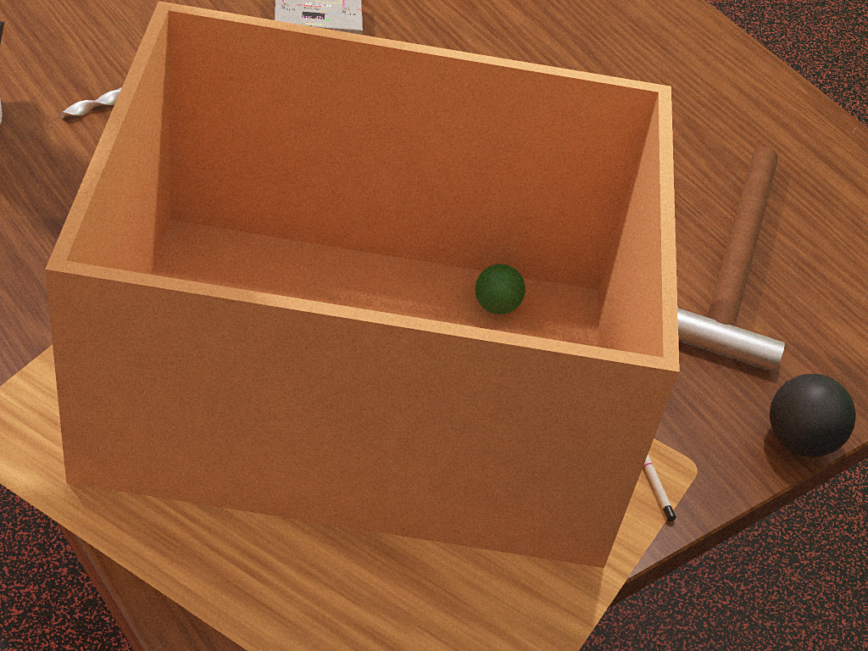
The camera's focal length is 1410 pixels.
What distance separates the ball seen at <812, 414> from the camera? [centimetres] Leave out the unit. 110
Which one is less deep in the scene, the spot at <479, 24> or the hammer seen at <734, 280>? hammer seen at <734, 280>
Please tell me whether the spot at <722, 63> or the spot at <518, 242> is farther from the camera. spot at <722, 63>
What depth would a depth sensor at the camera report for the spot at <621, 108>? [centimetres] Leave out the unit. 110
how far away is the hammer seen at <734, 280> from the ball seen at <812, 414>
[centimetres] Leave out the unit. 18
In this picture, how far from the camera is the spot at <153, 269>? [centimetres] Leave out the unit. 119
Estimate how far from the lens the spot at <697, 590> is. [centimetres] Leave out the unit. 191
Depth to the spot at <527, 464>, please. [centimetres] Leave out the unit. 97
